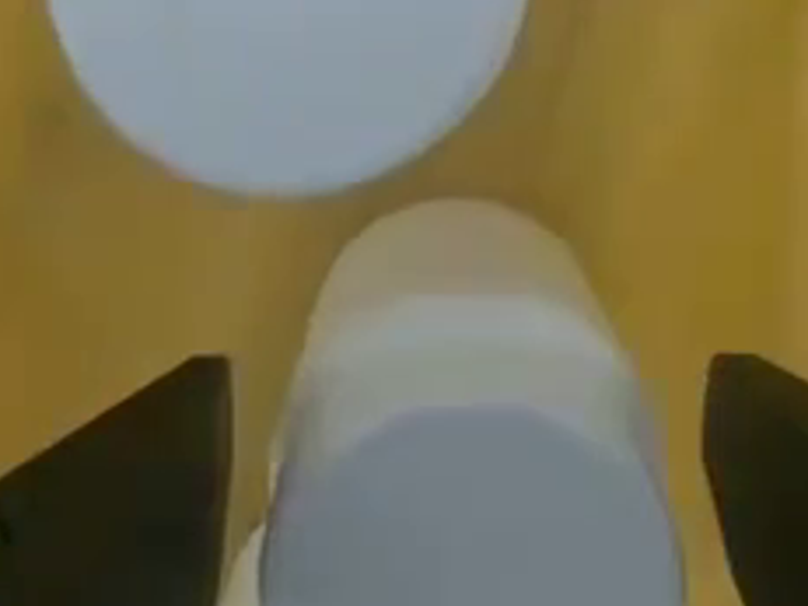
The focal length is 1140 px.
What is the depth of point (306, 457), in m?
0.096
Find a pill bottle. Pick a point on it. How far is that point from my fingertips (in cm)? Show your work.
Where the fingertips would meet: pixel (477, 395), depth ≈ 10.9 cm
Pill bottle: pixel (463, 520), depth ≈ 9.2 cm
Ahead = object depth - fingertip depth = 9.2 - 10.9 = -1.7 cm
Right of the fingertips ≈ -0.3 cm
Down from the fingertips ≈ 0.7 cm
Distance = √(ahead² + right² + down²) = √((-1.7)² + (-0.3)² + 0.7²) = 1.9 cm
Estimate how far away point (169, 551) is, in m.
0.081
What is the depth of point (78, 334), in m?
0.169
